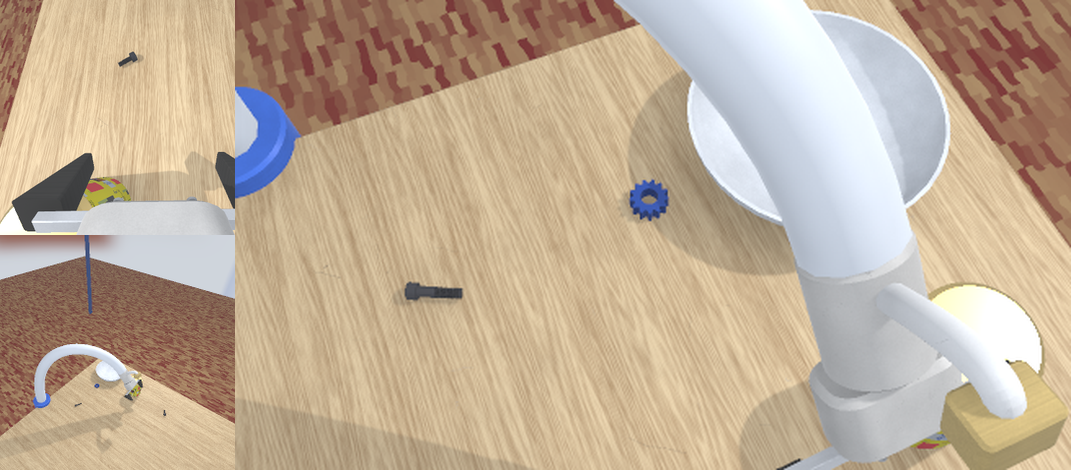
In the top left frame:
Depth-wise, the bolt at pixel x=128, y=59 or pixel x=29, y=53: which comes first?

the bolt at pixel x=128, y=59

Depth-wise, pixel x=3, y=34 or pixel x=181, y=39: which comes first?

pixel x=181, y=39

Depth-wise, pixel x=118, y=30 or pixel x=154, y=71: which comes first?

pixel x=154, y=71

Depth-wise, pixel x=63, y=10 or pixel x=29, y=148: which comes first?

pixel x=29, y=148

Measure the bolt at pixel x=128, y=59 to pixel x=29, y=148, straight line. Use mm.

195 mm

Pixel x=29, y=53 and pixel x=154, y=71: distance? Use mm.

224 mm

